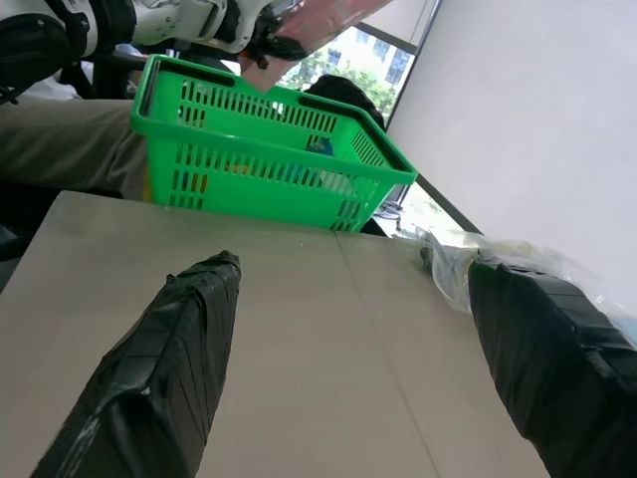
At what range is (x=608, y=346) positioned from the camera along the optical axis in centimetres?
6.1

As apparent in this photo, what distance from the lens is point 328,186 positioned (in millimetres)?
558

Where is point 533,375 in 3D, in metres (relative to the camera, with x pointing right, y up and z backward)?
(0.041, -0.025, -0.072)

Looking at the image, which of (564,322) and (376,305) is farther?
(376,305)

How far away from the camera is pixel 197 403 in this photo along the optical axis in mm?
70

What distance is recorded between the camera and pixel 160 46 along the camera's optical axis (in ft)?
1.307

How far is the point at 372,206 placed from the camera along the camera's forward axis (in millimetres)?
610

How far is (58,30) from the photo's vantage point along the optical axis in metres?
0.291

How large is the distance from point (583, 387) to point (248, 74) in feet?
1.818

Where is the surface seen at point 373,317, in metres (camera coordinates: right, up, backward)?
(0.072, -0.093, -0.466)

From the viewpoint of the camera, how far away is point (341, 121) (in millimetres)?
803

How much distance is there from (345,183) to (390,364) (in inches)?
10.37

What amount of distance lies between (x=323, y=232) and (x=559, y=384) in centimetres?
53.5

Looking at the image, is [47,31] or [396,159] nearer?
[47,31]

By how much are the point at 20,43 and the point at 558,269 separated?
0.705m

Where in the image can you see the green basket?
(270, 149)

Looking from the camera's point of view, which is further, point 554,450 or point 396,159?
point 396,159

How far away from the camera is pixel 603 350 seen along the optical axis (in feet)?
0.198
